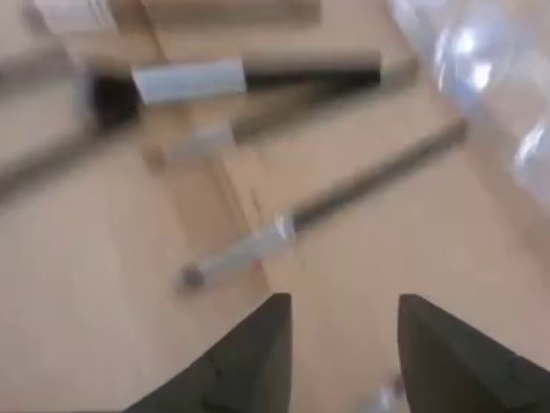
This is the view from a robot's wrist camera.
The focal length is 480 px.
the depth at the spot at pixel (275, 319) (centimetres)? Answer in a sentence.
Measured from the camera, the spot at pixel (275, 319) is 8.7 centimetres away.
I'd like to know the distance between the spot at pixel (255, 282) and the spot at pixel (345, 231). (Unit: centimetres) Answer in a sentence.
Measured point to point, the spot at pixel (255, 282) and the spot at pixel (345, 231) are 4.4 centimetres apart.
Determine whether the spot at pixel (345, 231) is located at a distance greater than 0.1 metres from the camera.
Yes
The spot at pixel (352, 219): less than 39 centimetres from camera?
Yes
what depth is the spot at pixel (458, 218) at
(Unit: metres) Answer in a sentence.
From where the picture was taken, the spot at pixel (458, 218) is about 0.209 metres away.
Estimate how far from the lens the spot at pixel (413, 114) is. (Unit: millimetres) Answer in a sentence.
The spot at pixel (413, 114) sits 238 millimetres from the camera.
